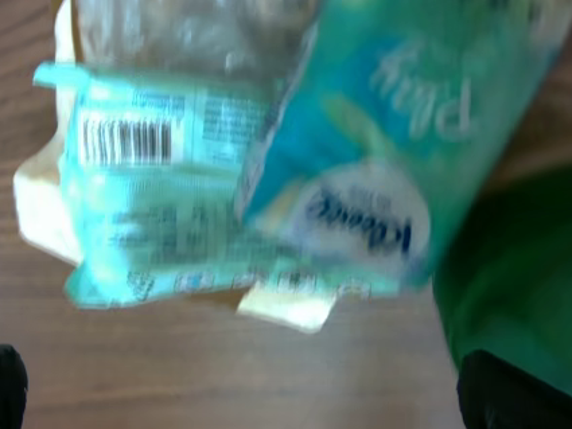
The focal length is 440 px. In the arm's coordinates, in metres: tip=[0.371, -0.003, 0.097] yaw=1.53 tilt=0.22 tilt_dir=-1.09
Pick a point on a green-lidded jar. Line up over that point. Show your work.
Green-lidded jar: pixel (561, 273)
Spot straight below the gripper: (283, 241)
Offset right in the image ≈ 0.062 m
Offset up in the image ≈ 0.021 m, after correcting for the viewing angle (in raw pixels, the point is below the landing spot)
Image right, in the arm's axes = (cos(yaw), sin(yaw)) = (cos(1.53), sin(1.53)) = (0.041, 0.999)
Image up, in the arm's axes = (-sin(yaw), cos(yaw)) = (-0.999, 0.041)
Move = offset right × image right + offset up × image up = 0.062 × (0.041, 0.999) + 0.021 × (-0.999, 0.041) = (-0.018, 0.063) m
Goal = tip + move = (0.371, -0.003) + (-0.018, 0.063) = (0.353, 0.060) m
Length of the move = √((-0.018)² + 0.063²) = 0.066 m
Already lined up (within 0.02 m)? 0.066 ≥ 0.02, so no
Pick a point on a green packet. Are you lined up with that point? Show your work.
Green packet: pixel (164, 127)
Spot straight below the gripper: (283, 241)
Offset right in the image ≈ -0.034 m
Offset up in the image ≈ 0.037 m
Image right, in the arm's axes = (cos(yaw), sin(yaw)) = (cos(1.53), sin(1.53)) = (0.041, 0.999)
Image up, in the arm's axes = (-sin(yaw), cos(yaw)) = (-0.999, 0.041)
Move = offset right × image right + offset up × image up = -0.034 × (0.041, 0.999) + 0.037 × (-0.999, 0.041) = (-0.038, -0.032) m
Goal = tip + move = (0.371, -0.003) + (-0.038, -0.032) = (0.333, -0.035) m
Length of the move = √((-0.038)² + (-0.032)²) = 0.050 m
Lined up (within 0.02 m)? 0.050 ≥ 0.02, so no
